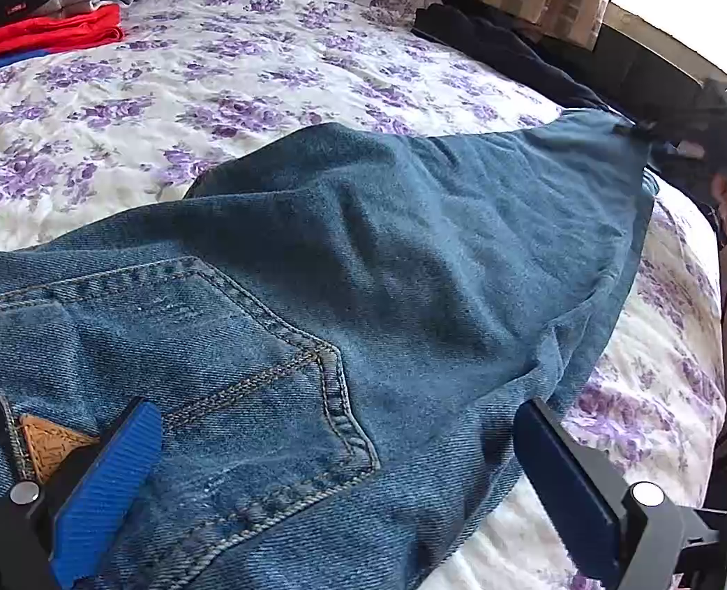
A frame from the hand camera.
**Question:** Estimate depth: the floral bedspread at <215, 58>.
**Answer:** approximately 33.2 cm

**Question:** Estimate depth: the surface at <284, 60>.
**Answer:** approximately 36.4 cm

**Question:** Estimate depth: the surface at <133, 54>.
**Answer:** approximately 31.3 cm

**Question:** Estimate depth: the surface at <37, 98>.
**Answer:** approximately 22.9 cm

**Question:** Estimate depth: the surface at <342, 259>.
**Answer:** approximately 14.9 cm

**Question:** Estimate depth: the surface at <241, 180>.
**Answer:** approximately 16.5 cm

